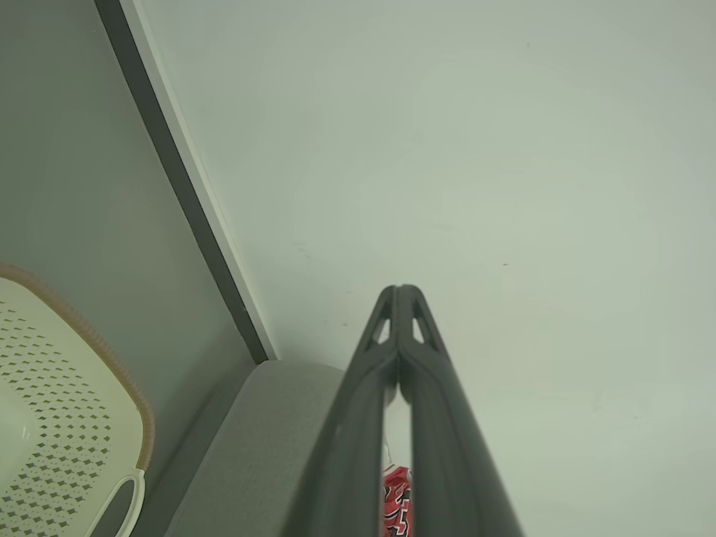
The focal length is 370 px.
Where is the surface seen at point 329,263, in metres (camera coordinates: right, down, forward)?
(-0.050, -0.009, 0.695)

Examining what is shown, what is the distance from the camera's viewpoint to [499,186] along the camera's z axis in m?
0.527

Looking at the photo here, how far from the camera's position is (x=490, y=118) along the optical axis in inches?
18.96

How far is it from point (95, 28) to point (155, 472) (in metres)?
0.658

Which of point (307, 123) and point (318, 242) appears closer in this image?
point (307, 123)

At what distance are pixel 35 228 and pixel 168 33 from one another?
0.318 m

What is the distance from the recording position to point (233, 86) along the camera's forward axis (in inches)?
22.11

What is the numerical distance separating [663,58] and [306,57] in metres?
0.458

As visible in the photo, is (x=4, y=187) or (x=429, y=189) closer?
(x=4, y=187)

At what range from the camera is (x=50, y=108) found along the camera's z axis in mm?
462

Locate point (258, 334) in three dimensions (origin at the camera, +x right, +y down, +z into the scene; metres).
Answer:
(-0.211, 0.143, 0.800)

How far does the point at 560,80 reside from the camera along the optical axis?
0.433 metres

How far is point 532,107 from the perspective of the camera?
0.455 metres

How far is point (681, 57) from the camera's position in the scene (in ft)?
1.251

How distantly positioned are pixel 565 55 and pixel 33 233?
0.673 m

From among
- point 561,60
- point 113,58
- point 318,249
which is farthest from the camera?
point 318,249

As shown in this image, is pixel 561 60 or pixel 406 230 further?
pixel 406 230

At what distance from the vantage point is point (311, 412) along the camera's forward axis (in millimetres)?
603

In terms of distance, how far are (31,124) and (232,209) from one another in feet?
0.911

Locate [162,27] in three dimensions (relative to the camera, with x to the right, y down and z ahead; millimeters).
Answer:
(-271, -338, 532)

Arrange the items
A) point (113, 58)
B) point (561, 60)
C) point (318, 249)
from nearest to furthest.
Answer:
point (561, 60) < point (113, 58) < point (318, 249)

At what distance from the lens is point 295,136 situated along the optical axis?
0.586m

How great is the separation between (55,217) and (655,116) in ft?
2.473
